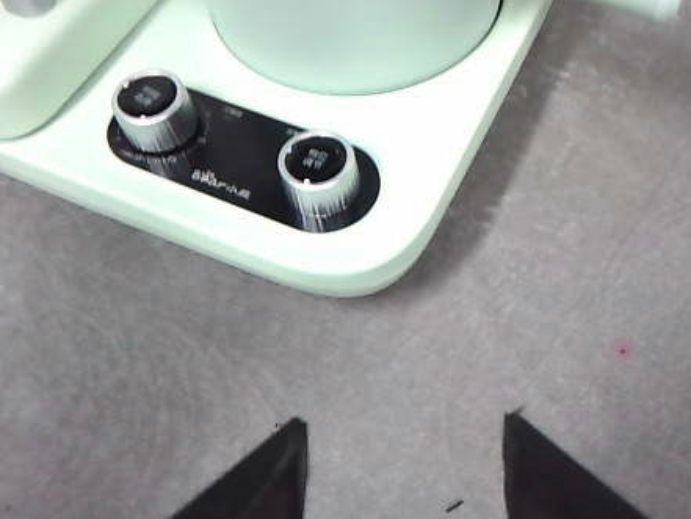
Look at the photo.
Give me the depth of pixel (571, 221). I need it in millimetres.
roughly 357 mm
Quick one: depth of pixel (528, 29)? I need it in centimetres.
roughly 35.4 cm
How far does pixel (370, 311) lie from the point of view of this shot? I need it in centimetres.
roughly 34.3 cm
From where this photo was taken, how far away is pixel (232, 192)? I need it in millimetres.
roughly 320 mm
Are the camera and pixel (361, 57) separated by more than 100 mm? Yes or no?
yes
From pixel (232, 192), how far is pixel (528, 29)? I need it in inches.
roughly 6.7 in
